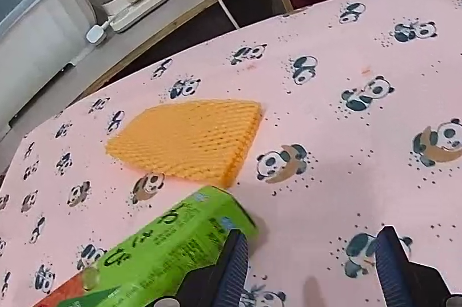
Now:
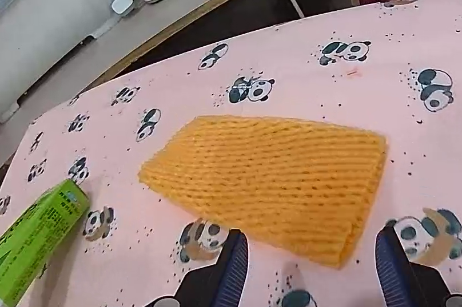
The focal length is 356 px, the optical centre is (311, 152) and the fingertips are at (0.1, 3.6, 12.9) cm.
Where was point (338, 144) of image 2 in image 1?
[229, 111]
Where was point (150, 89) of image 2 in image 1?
[117, 98]
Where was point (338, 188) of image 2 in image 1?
[226, 138]
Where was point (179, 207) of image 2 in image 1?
[133, 170]
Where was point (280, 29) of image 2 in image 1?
[209, 43]
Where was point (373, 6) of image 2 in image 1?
[274, 18]
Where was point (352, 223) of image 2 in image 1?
[232, 157]
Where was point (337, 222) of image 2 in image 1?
[223, 158]
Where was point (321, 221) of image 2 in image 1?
[213, 159]
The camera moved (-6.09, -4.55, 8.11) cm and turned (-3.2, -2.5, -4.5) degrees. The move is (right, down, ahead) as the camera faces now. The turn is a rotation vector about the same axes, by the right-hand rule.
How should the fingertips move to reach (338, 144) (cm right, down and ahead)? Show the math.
In image 1: (229, 111)
Lens distortion: small
With the camera's turn undone = (229, 111) rotated by (3.2, 2.5, 4.5) degrees = (249, 85)
Shift in x = 249 - 338 = -89 px
Pixels from centre = 249 - 311 = -62 px
Depth = (focal length * move right - pixels from centre * move ahead) / shift = (356 * (-6.09) - (-62) * 8.11) / (-89) = (-2168.04 - (-502.82)) / (-89) = -1665.22 / (-89) = 18.7 cm
Right of the camera = (x - centre x) * depth / focal length = (338 - 311) * 18.7 / 356 = 1.4 cm
Down from the camera = (y - centre y) * depth / focal length = (144 - 152) * 18.7 / 356 = -0.4 cm
Offset = (right, down, depth) - fingertips = (1.4, -0.4, 18.7) - (0.1, 3.6, 12.9) = (1.3, -4.0, 5.8) cm
Between the fingers? no
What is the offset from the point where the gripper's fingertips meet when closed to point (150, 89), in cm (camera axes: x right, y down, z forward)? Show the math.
In image 1: (117, 98)
Lens distortion: too large to triangulate
Depth ≈ 30.4 cm
Right of the camera ≈ -15.0 cm
Down from the camera ≈ -5.8 cm
Offset = (right, down, depth) - fingertips = (-15.0, -5.8, 30.4) - (0.1, 3.6, 12.9) = (-15.1, -9.4, 17.5) cm
Between the fingers? no
